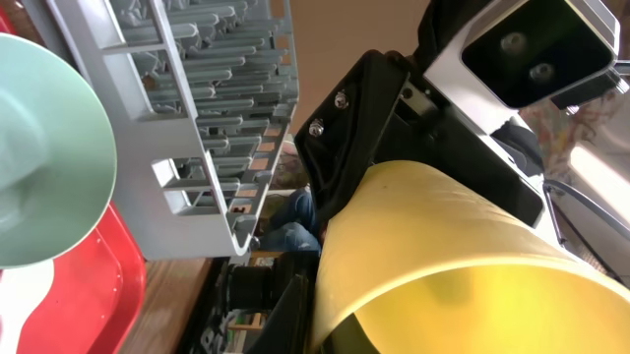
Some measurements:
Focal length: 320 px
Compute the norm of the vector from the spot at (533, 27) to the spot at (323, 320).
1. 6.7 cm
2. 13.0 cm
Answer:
2.
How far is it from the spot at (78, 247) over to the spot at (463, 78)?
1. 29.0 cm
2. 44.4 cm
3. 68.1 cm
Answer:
1.
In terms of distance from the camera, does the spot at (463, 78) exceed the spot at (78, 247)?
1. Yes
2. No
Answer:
2.
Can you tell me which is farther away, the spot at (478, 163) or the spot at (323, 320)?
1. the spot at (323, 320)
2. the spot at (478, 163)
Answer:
2.
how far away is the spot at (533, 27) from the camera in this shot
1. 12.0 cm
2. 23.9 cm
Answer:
1.
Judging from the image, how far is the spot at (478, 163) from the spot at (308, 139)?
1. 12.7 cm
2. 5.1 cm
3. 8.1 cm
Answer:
3.
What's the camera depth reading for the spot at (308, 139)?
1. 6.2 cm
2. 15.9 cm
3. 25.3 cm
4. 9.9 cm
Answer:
2.
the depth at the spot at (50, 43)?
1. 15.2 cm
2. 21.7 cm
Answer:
2.
